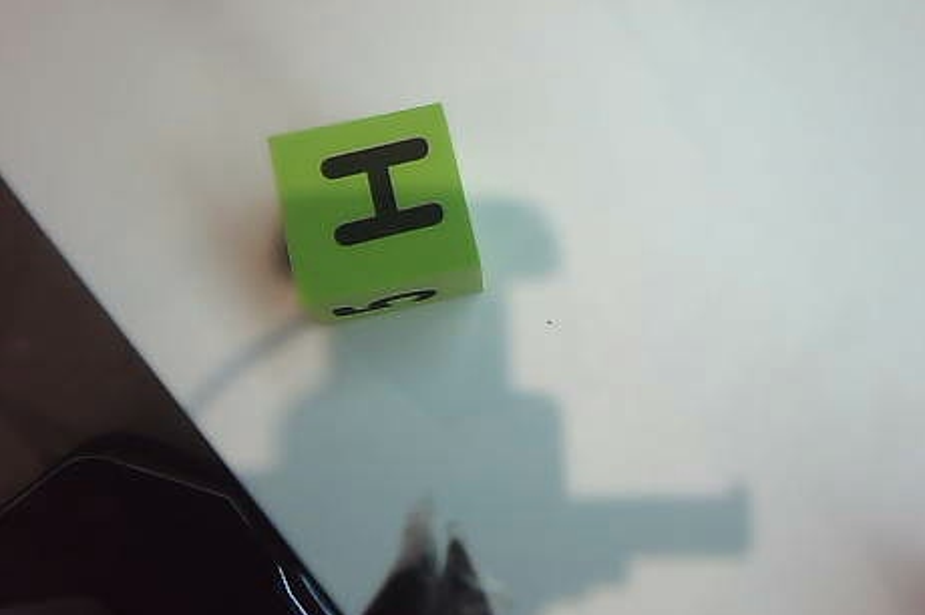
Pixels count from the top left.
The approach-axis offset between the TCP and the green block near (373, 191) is 158 mm.
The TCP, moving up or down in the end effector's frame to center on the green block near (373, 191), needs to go 50 mm down.
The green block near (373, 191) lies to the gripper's left.
